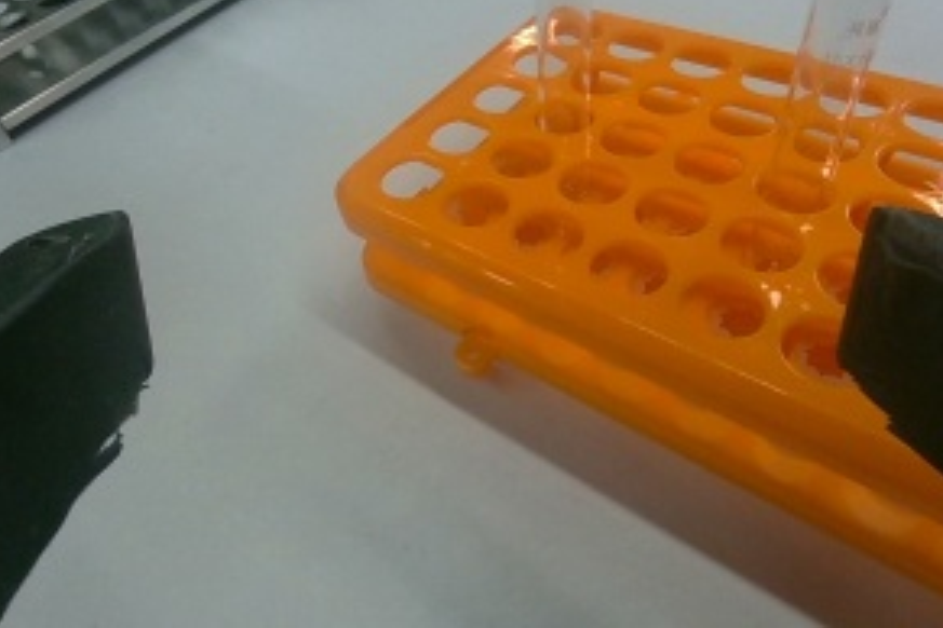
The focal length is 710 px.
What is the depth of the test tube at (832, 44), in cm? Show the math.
Real size ≈ 1.3 cm
Opposite edges: (806, 37), (868, 55)
Size in the image = √((868 − 806)² + (55 − 37)²) = 65 px
Distance from the camera = focal length × real size ÷ size in the image = 710 × 1.3 ÷ 65 = 14.2 cm
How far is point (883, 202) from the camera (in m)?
0.17
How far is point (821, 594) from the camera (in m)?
0.15
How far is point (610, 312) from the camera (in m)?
0.16
